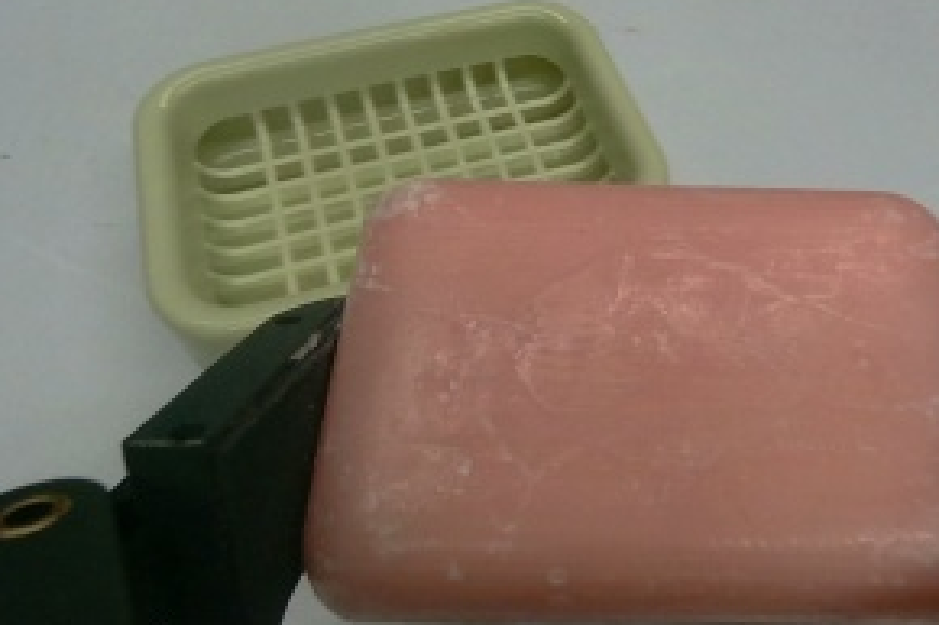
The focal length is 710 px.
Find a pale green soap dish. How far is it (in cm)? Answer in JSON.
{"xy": [477, 92], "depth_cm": 21.0}
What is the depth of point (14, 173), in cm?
20.1
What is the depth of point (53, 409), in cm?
16.8
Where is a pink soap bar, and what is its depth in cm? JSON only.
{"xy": [665, 429], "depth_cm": 7.2}
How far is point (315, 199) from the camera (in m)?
0.182
